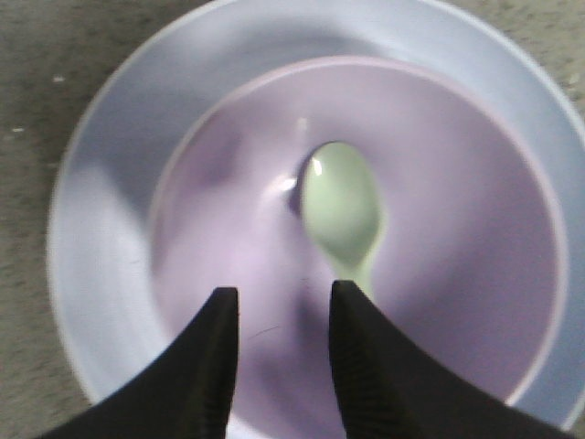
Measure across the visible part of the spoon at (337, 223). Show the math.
True size ≈ 3.4 cm
Edge pixels: (308, 233), (383, 210)
Size in the image = √((383 - 308)² + (233 - 210)²) = 78 px
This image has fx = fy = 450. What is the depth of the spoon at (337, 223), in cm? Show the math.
Depth = focal length · true size / size in the image = 450 · 3.4 / 78 = 19.6 cm
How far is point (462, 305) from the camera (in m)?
0.171
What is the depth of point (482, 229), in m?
0.169
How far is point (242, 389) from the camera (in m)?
0.168
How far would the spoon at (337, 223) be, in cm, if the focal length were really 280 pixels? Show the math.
Depth = focal length · true size / size in the image = 280 · 3.4 / 78 = 12.2 cm
